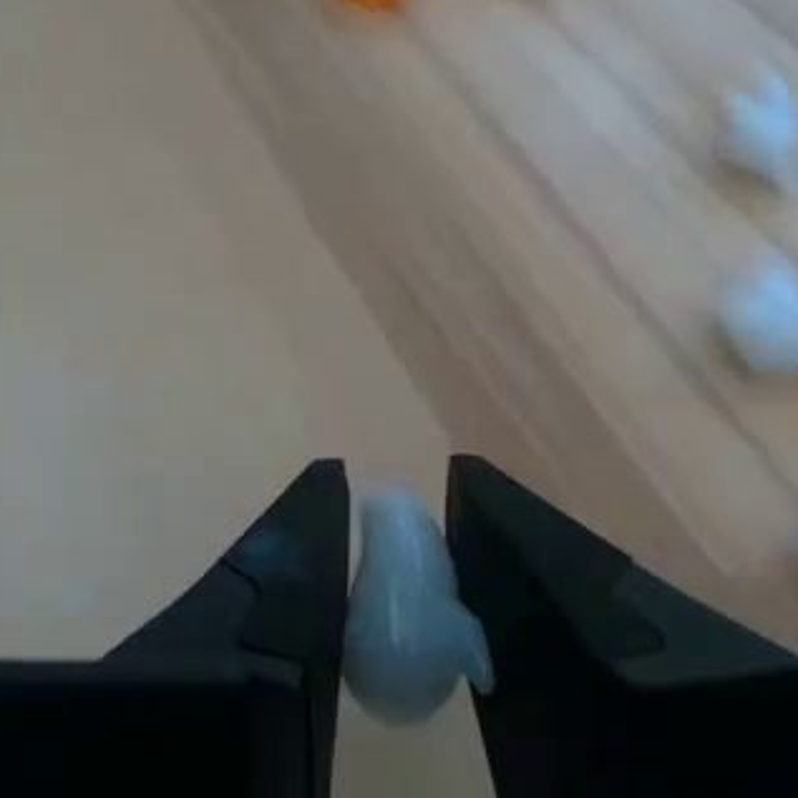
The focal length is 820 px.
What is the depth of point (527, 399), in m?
0.149
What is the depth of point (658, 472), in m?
0.144
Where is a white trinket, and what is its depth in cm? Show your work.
Pixel: (401, 610)
Edges: (360, 524), (437, 710)
Span in the image = sqrt((437 - 360)^2 + (710 - 524)^2) = 201 px
True span ≈ 2.3 cm
Distance from the camera = focal length * true span / span in the image = 820 * 2.3 / 201 = 9.4 cm
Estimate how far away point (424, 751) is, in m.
0.117
